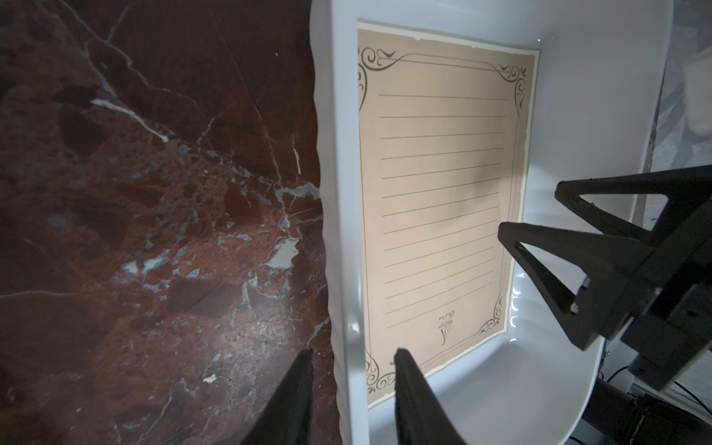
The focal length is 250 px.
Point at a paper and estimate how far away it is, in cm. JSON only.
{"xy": [443, 93], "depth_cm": 17.3}
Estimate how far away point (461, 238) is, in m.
0.21
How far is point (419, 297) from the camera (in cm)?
20.1
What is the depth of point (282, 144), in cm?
13.6
